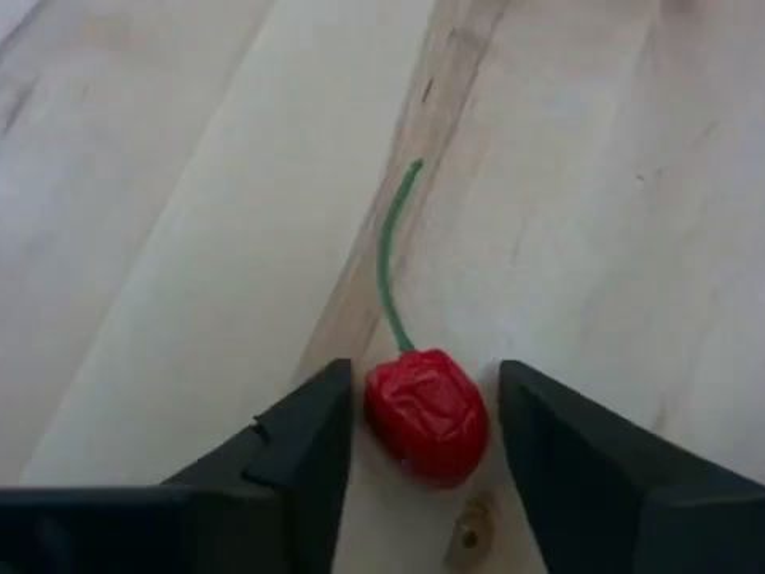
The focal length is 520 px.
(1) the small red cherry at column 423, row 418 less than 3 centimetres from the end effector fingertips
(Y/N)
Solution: Y
